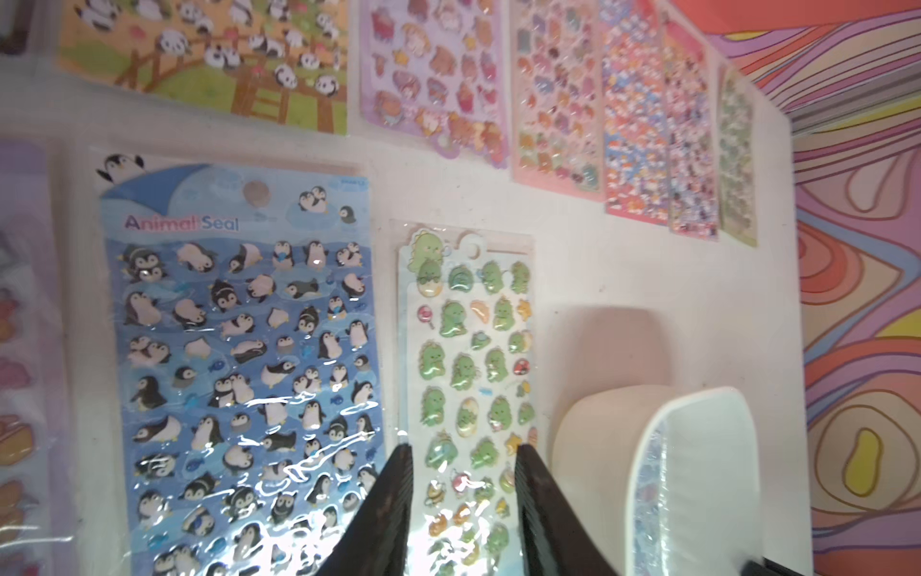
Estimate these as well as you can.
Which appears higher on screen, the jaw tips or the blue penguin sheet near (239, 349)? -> the blue penguin sheet near (239, 349)
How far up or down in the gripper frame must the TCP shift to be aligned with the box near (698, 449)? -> down: 136mm
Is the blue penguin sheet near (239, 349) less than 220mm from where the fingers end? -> yep
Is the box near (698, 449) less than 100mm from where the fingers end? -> nope
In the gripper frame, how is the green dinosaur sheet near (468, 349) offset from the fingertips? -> right: 4mm / down: 32mm / forward: 94mm
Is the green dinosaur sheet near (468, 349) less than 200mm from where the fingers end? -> yep
